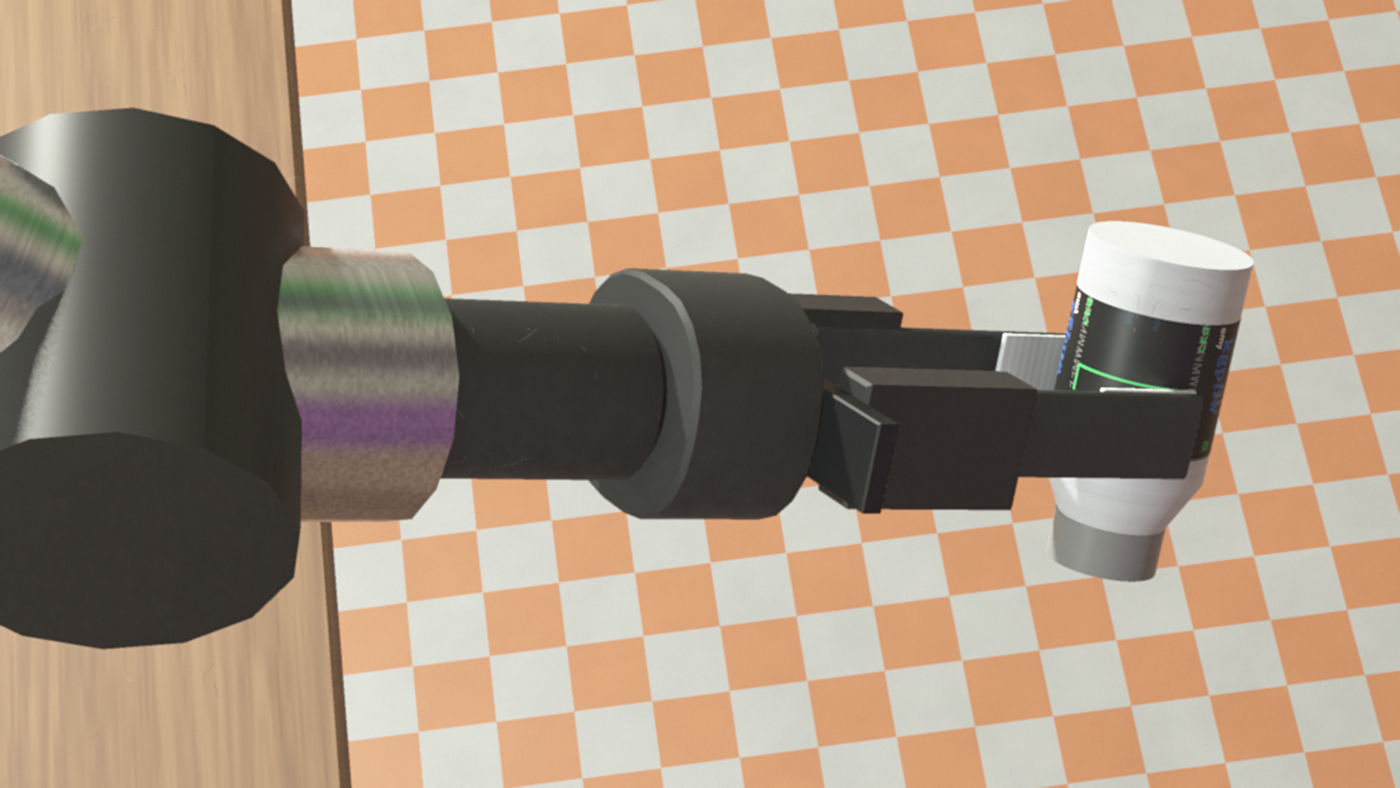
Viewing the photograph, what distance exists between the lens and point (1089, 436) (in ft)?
3.136

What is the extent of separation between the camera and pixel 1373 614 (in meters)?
2.374

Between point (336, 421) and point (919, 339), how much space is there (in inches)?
7.87

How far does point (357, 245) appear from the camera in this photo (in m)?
2.598

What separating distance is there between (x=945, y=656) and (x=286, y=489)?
158.1cm

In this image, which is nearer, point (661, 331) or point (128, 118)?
point (128, 118)

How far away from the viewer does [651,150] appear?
2635 millimetres

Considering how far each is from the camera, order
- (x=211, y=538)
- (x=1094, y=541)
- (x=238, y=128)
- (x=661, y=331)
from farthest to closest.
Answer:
(x=238, y=128)
(x=1094, y=541)
(x=661, y=331)
(x=211, y=538)

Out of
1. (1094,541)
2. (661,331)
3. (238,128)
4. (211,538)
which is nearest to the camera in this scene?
(211,538)

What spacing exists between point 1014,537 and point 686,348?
1.547m

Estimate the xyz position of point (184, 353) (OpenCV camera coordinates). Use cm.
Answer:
(-11.1, -0.9, 80.7)

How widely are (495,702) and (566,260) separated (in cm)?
35.8

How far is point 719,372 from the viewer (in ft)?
2.930

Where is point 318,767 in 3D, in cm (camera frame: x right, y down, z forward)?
(-13.9, 13.6, 136.9)

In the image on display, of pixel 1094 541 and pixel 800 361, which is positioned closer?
pixel 800 361

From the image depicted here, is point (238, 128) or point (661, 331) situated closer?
point (661, 331)

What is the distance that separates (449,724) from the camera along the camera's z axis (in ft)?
7.746

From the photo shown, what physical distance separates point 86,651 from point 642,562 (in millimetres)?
1040

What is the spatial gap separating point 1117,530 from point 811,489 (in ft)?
4.807

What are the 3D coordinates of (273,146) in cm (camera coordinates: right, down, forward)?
(-17.6, -10.2, 154.9)

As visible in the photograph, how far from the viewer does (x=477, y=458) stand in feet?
2.887

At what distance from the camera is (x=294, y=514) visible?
2.686ft

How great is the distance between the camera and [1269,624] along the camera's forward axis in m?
2.374
